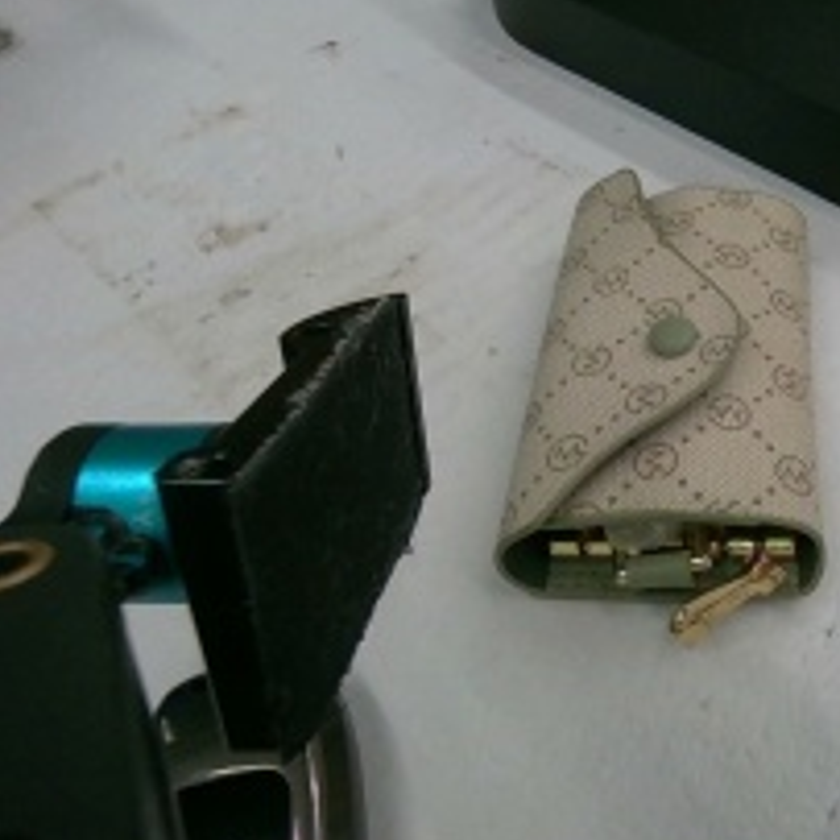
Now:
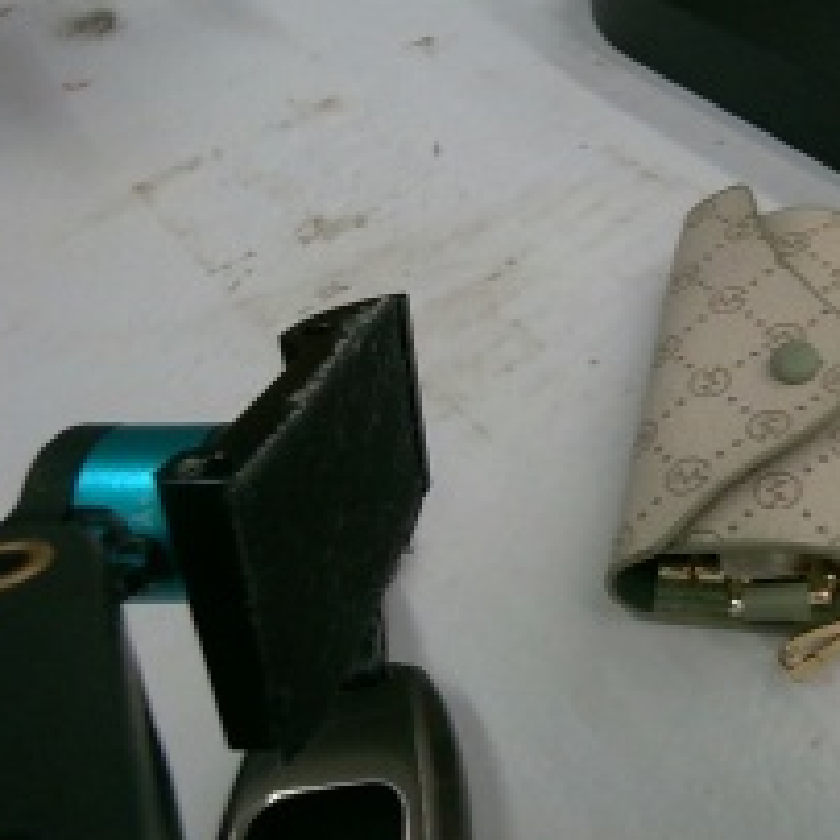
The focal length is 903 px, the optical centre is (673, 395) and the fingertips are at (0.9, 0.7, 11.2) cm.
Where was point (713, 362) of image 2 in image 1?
[595, 341]
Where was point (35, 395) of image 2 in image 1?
out of view
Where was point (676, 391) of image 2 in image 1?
[560, 371]
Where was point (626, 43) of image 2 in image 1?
[528, 38]
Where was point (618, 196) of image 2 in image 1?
[519, 188]
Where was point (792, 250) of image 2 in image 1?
[676, 229]
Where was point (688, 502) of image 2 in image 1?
[566, 477]
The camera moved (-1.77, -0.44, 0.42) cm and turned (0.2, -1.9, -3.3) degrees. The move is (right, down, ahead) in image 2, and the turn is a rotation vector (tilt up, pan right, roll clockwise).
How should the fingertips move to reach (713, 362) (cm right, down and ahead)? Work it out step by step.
In image 1: (595, 341)
Lens distortion: small
Without the rotation = (595, 341) rotated by (-0.2, 1.9, 3.3) degrees = (628, 341)
Parallax in x = 628 - 713 = -85 px
Pixels from centre = 628 - 673 = -45 px
Depth = (focal length * move right - pixels from centre * move ahead) / parallax = (903 * (-1.77) - (-45) * 0.42) / (-85) = (-1598.31 - (-18.9)) / (-85) = -1579.41 / (-85) = 18.6 cm
Right of the camera = (x - centre x) * depth / focal length = (713 - 673) * 18.6 / 903 = 0.8 cm
Down from the camera = (y - centre y) * depth / focal length = (362 - 395) * 18.6 / 903 = -0.7 cm
From the fingertips = (right, down, depth) - fingertips = (0.8, -0.7, 18.6) - (0.9, 0.7, 11.2) = (-0.1, -1.4, 7.4) cm
Between the fingers? no
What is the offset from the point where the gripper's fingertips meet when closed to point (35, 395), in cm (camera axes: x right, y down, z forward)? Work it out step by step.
In image 1: out of view, so can't triangulate
Depth by eye ≈ 23.3 cm
Right of the camera = (x - centre x) * depth / focal length = (35 - 673) * 23.3 / 903 = -16.5 cm
Down from the camera = (y - centre y) * depth / focal length = (395 - 395) * 23.3 / 903 = 0.0 cm
From the fingertips = (right, down, depth) - fingertips = (-16.5, 0.0, 23.3) - (0.9, 0.7, 11.2) = (-17.4, -0.7, 12.1) cm
Between the fingers? no
